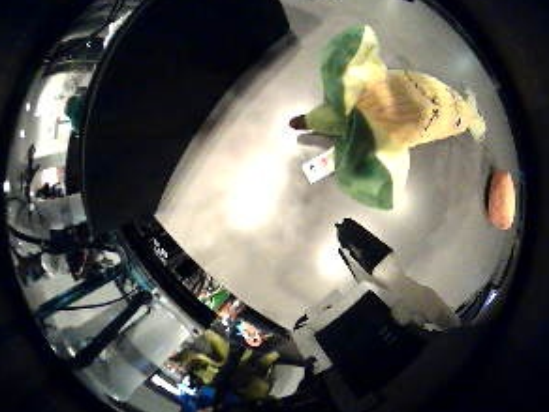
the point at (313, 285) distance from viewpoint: 18 centimeters
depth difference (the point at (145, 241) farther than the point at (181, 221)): 5 centimeters
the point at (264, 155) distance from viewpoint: 15 centimeters
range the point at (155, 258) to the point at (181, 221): 16 centimeters
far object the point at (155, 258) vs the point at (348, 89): The point at (155, 258)
